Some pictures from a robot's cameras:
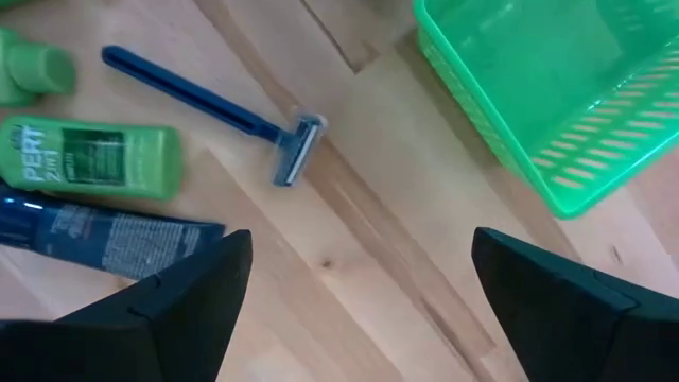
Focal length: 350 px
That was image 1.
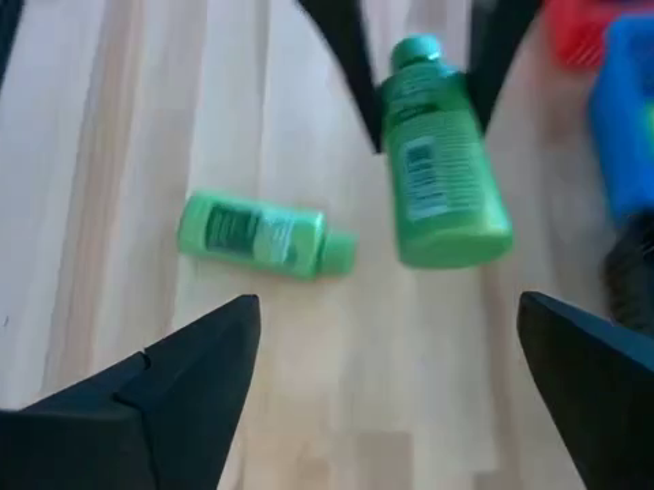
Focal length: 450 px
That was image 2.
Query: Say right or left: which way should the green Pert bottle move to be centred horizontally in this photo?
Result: left
